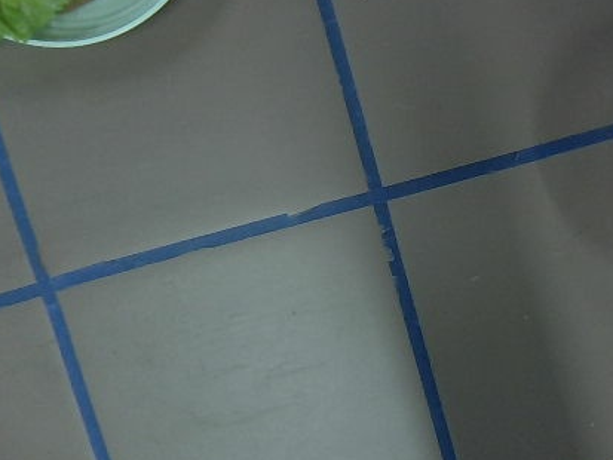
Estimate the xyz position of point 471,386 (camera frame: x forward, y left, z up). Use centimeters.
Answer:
(48.1, -11.7, -11.2)

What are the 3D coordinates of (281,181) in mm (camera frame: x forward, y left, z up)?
(478, 17, 33)

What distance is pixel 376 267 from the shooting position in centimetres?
47.8

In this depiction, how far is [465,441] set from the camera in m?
0.485

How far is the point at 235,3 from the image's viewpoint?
47.0 centimetres

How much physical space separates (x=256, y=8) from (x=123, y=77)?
3.99 inches

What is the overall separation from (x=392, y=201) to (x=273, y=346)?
133mm

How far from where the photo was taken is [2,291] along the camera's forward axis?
50.2cm

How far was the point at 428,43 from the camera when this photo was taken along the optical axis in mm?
461

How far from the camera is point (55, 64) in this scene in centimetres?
48.4

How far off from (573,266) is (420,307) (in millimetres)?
111

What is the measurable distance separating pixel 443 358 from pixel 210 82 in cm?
25.1

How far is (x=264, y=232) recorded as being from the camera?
482 mm

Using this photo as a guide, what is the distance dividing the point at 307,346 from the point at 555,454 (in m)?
0.196

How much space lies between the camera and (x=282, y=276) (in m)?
0.484

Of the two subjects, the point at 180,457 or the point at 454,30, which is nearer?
the point at 454,30

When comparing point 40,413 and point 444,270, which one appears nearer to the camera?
point 444,270

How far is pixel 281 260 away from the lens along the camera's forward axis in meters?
0.483

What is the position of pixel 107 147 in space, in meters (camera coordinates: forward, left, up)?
(0.486, 0.135, 0.056)

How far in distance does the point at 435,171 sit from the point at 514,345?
0.445 ft
